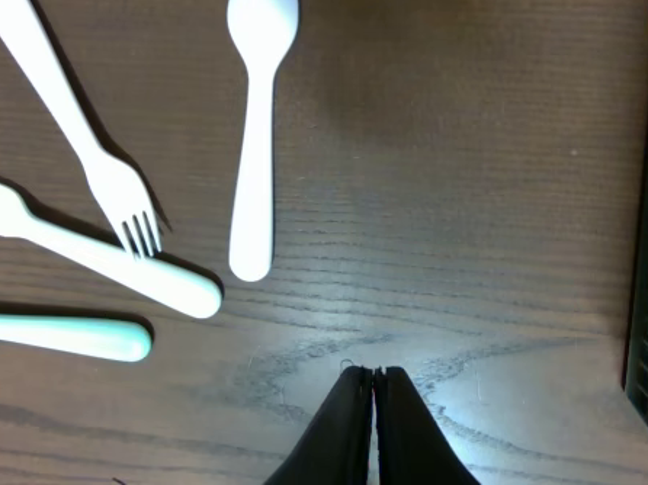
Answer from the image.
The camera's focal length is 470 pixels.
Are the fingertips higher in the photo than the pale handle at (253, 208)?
no
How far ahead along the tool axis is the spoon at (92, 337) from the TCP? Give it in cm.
13 centimeters
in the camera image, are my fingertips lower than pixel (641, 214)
yes
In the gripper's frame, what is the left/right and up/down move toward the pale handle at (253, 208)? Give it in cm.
left: 6 centimeters, down: 3 centimeters
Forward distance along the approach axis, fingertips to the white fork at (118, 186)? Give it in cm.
15 centimeters
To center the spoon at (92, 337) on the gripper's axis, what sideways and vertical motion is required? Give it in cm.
left: 15 centimeters, down: 9 centimeters
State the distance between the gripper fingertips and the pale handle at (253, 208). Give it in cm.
16 centimeters
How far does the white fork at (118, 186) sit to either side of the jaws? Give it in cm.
left: 13 centimeters
